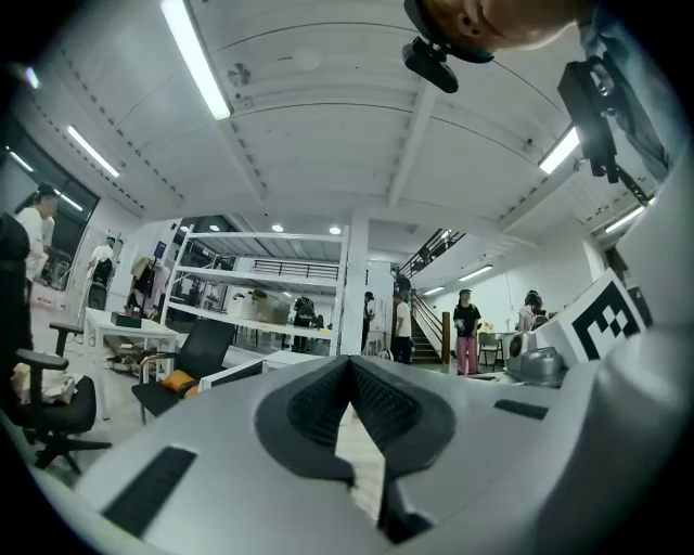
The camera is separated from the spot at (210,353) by 2.9 ft.
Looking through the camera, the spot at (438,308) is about 16.6 ft away.
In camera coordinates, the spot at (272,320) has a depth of 4.8 ft.
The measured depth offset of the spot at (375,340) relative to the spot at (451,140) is 7.2 ft.
